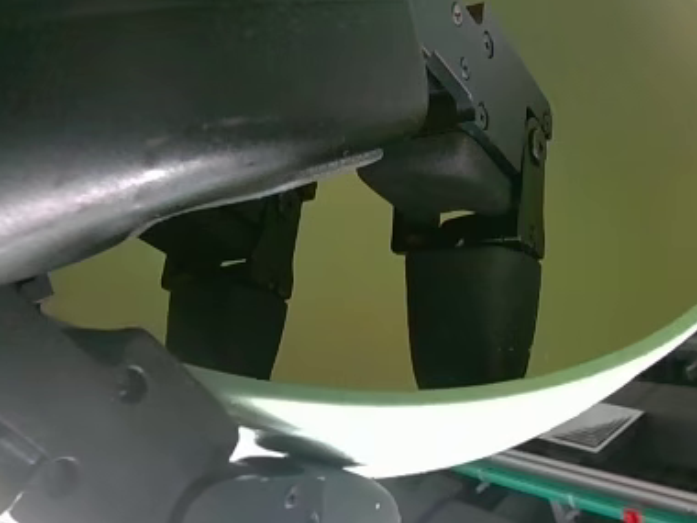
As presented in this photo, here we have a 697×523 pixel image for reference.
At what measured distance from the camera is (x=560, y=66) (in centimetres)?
22.0

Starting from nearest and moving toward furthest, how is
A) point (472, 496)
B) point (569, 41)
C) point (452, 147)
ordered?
point (452, 147) < point (569, 41) < point (472, 496)

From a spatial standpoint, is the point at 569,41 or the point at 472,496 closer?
the point at 569,41

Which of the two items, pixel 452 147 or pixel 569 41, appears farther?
pixel 569 41

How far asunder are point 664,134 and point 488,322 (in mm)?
104

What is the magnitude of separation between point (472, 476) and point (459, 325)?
4.12 m

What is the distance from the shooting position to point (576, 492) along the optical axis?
3.30m

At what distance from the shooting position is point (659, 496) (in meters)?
2.92

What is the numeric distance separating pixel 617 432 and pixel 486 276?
4017mm

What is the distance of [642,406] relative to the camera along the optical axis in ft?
12.59

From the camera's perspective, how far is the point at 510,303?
130 millimetres

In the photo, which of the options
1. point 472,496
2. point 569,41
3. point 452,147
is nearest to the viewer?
point 452,147

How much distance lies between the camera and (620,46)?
20.9cm

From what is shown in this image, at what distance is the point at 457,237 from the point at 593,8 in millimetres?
119

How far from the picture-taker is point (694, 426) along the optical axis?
353.4cm

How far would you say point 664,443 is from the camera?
12.194ft

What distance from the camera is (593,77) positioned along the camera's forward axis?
21.5 cm

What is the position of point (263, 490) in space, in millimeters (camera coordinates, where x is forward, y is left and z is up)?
(103, 12, -33)

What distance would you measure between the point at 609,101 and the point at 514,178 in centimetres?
10.5

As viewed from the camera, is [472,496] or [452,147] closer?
[452,147]

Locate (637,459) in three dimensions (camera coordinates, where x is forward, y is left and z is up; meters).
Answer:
(3.797, -1.621, -1.113)

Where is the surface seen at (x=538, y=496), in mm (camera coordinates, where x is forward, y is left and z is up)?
(3786, -1044, -1298)
